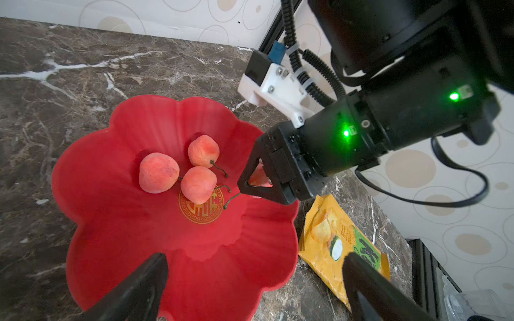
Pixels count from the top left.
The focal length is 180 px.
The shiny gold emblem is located 15.2 cm from the end effector's fingertips.
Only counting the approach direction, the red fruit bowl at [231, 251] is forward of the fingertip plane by 8.8 cm.
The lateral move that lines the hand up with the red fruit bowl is 2.9 cm to the left.
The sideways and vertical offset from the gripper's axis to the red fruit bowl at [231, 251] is 2.9 cm to the left and 10.6 cm down.
